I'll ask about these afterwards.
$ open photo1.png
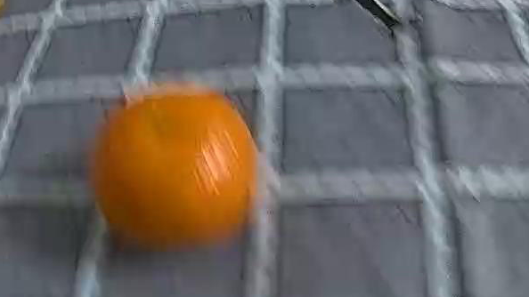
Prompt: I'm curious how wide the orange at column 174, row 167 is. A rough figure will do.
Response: It's about 4 cm across.

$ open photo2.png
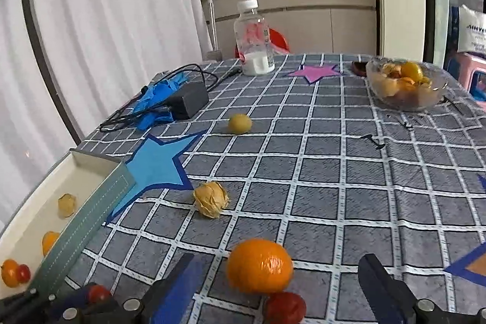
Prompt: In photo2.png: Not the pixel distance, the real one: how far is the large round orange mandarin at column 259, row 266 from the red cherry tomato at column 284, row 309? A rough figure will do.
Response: They're about 3 cm apart.

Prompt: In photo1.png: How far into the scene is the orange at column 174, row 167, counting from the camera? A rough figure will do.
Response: Its depth is about 11 cm.

